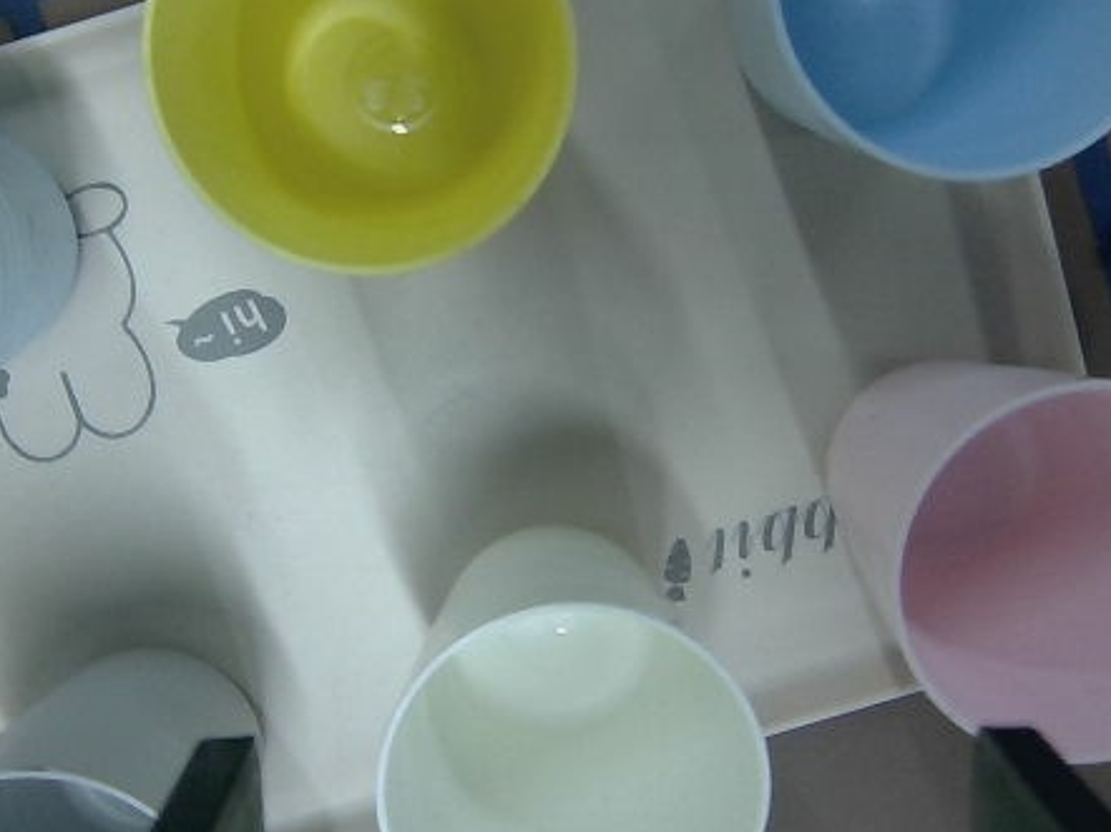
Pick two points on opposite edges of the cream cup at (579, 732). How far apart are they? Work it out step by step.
True size ≈ 7.5 cm
Opposite edges: (388, 732), (762, 732)
Size in the image = 762 - 388 = 374 px
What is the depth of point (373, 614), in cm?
30.8
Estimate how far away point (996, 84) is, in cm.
25.0
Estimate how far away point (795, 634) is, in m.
0.310
